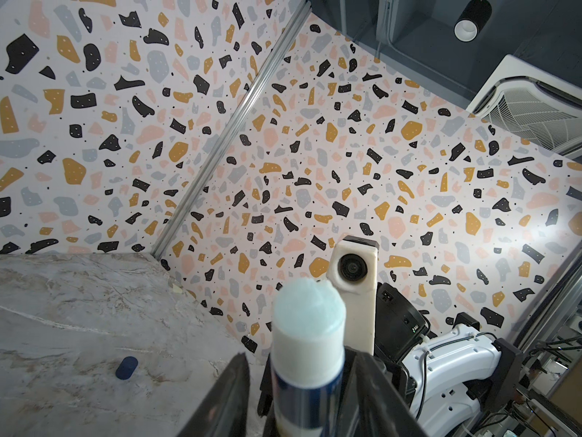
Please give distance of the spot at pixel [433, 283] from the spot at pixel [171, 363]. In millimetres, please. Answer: Close to 696 mm.
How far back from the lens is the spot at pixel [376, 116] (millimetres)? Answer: 785 mm, roughly.
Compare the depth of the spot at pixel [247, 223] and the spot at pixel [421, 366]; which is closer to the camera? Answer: The spot at pixel [421, 366] is closer.
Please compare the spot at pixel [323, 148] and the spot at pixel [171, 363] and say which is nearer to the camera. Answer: The spot at pixel [171, 363] is nearer the lens.
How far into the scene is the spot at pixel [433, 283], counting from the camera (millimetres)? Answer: I'd estimate 689 mm.
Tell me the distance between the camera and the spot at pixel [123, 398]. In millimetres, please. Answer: 401 mm, roughly.
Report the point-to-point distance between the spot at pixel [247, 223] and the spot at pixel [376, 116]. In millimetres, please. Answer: Approximately 531 mm.
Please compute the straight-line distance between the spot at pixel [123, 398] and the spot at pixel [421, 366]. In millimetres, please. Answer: Looks like 463 mm.
